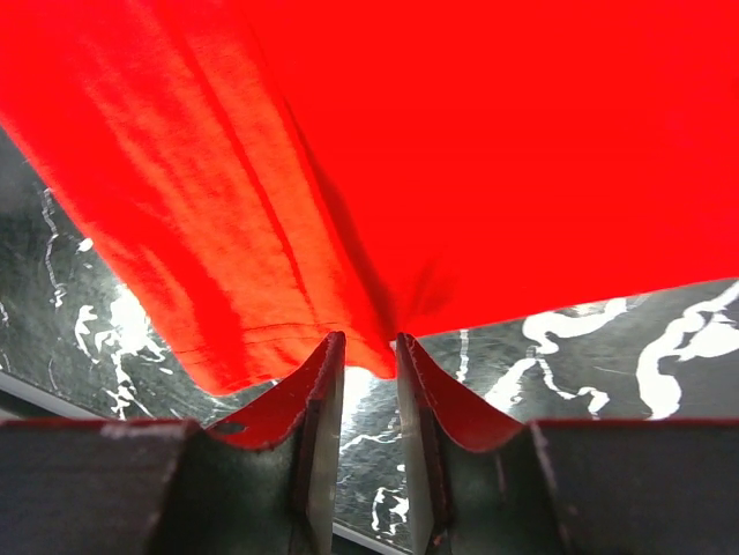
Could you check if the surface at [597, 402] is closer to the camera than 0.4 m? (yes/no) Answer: yes
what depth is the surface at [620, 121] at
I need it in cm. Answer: 11.6 cm
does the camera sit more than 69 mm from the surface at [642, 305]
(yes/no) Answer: yes
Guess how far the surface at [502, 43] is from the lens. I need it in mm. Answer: 112 mm
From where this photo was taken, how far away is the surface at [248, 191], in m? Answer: 0.150 m
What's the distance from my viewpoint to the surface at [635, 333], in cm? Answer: 14.9 cm
